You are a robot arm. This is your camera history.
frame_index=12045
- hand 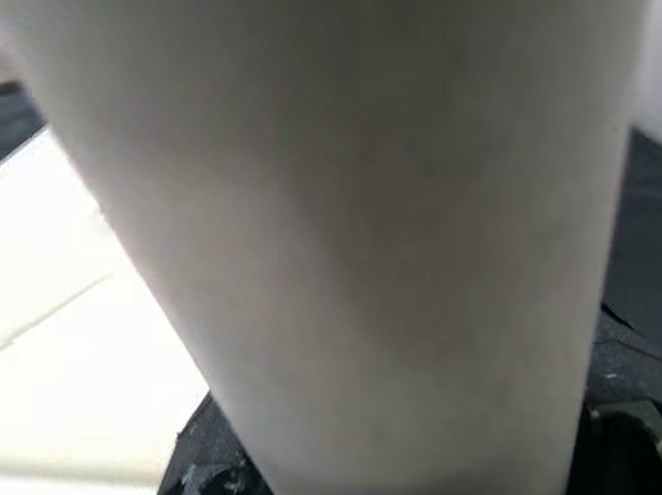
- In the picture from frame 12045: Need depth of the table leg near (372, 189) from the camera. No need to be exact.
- about 4 cm
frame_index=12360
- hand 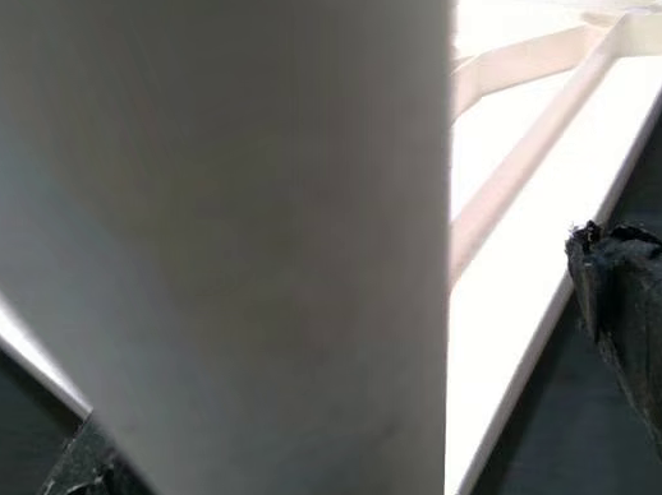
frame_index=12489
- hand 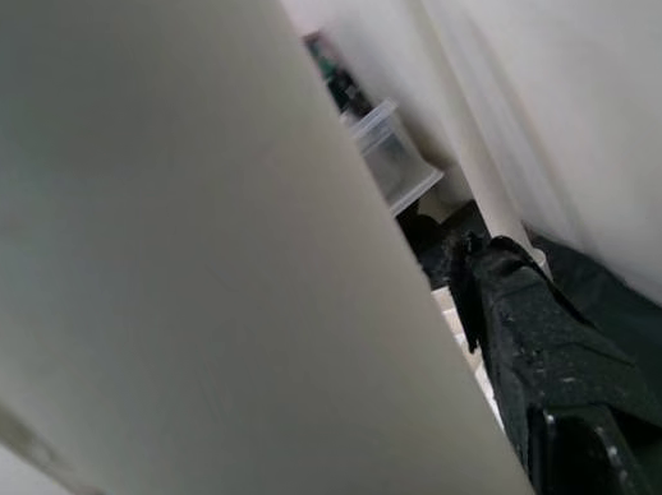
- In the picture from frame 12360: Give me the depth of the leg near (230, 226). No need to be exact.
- about 6 cm
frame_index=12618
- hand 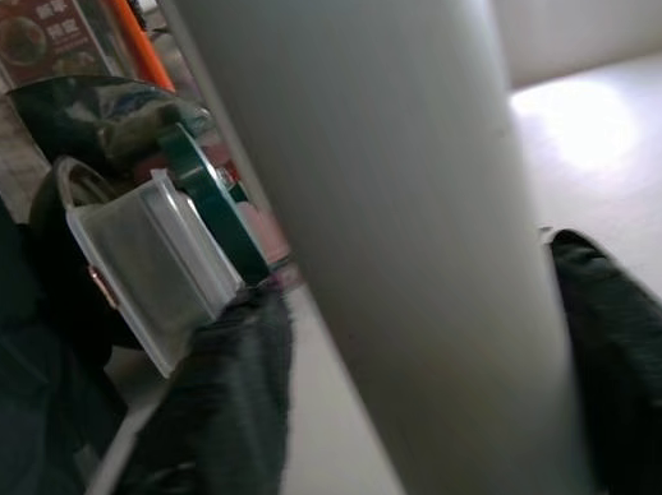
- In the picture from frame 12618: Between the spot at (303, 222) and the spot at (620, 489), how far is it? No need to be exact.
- about 5 cm
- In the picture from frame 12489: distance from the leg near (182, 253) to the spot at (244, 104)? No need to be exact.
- about 2 cm
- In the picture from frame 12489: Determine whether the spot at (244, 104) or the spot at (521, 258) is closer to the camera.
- the spot at (244, 104)
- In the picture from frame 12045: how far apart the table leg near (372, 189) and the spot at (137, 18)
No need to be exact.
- about 2 cm
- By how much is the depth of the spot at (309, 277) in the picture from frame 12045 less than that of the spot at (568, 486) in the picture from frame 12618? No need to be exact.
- 3 cm
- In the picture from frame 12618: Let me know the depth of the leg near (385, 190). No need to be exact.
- about 6 cm
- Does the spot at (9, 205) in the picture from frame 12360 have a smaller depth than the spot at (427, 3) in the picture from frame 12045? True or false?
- false
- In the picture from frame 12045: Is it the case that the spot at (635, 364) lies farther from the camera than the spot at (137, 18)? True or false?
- true
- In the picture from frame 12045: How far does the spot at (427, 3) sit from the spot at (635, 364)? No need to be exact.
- about 5 cm
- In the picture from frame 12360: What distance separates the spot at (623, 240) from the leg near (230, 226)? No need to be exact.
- about 7 cm
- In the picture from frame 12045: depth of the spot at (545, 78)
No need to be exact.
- about 4 cm
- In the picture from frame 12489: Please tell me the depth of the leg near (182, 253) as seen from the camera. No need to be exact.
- about 6 cm
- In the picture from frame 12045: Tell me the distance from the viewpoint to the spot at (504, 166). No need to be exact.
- about 4 cm
